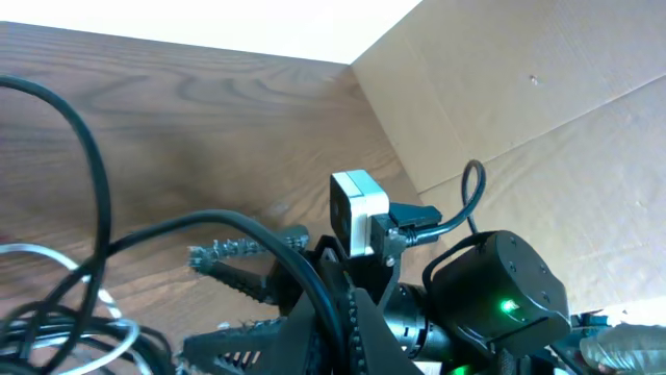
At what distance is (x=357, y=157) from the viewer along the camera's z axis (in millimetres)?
770

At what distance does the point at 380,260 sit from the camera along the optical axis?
19.2 centimetres

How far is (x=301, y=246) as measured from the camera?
0.240 meters

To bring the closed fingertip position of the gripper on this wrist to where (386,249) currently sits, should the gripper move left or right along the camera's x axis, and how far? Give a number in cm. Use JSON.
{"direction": "right", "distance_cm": 2.8}

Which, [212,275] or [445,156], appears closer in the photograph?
[212,275]

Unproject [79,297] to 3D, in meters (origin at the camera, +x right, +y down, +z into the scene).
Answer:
(-0.243, 0.104, 0.316)

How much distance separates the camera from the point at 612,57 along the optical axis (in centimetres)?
63.4

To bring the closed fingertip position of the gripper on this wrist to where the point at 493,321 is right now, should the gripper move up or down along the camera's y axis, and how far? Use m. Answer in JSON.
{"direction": "down", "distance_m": 0.047}

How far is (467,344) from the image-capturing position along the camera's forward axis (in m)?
0.225

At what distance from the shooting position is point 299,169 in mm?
613

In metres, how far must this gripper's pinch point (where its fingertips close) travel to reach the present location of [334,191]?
0.118

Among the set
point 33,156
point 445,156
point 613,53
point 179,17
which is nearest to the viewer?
point 33,156

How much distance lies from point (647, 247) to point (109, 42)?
0.999 metres

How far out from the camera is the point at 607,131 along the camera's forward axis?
66.2 cm

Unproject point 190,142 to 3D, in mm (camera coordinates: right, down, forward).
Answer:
(-203, -64, 473)

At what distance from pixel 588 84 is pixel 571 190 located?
215mm

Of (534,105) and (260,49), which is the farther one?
(534,105)

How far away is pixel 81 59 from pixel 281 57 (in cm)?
38.5

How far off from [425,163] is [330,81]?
32.0cm

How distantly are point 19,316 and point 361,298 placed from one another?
346mm

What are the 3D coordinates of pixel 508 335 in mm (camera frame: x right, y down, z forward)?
(108, 92, 209)

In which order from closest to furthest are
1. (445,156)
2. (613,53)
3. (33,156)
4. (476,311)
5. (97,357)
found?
(476,311) → (97,357) → (33,156) → (613,53) → (445,156)

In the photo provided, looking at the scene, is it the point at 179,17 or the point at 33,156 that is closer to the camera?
the point at 33,156

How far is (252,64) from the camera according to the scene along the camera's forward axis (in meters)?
0.640

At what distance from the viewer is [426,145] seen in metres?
0.873

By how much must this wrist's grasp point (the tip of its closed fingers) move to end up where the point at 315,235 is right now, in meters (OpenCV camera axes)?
(-0.033, 0.048, 0.479)

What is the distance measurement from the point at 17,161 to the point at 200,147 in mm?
198
